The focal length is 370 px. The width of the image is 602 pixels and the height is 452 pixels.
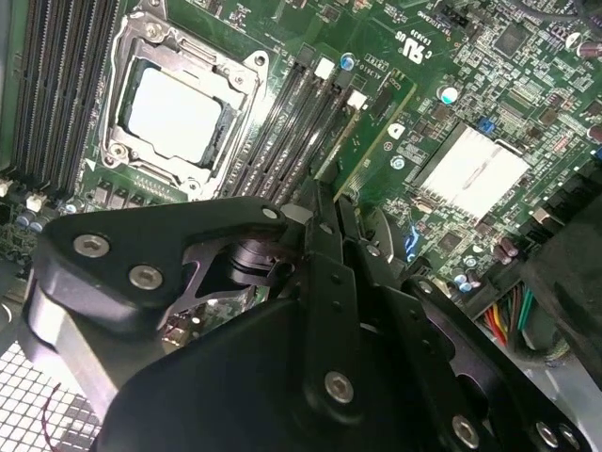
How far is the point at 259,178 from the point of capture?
8.70 inches

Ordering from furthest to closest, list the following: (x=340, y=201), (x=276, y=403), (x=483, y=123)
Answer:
(x=483, y=123), (x=340, y=201), (x=276, y=403)

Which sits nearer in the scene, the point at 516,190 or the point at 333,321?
the point at 333,321

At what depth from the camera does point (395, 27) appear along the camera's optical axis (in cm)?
17.8

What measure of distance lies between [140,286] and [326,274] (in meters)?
0.05

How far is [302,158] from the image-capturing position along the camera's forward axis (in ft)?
0.70

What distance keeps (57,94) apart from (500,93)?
23.7 centimetres

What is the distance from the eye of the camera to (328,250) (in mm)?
121

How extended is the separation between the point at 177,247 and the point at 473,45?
17.4 cm

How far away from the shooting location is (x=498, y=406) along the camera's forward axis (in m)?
0.09

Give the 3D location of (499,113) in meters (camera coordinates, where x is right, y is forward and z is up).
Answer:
(0.106, 0.196, 0.058)

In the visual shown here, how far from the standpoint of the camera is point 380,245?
7.17 inches

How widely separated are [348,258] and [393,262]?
0.143ft

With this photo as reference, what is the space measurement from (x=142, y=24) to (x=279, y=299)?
16.2 cm

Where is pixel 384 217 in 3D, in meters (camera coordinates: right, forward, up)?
(0.043, 0.192, 0.003)

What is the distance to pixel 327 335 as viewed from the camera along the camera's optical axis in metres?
0.07

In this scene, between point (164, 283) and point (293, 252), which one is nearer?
point (164, 283)

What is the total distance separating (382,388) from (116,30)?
19.8cm

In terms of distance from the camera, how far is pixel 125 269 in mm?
73

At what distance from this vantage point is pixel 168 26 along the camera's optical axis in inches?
7.04

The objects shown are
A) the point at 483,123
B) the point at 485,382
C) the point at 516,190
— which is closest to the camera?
the point at 485,382

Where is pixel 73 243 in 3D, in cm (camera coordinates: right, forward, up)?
(-4.4, 7.2, -0.4)

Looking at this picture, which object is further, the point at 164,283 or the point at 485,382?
the point at 485,382
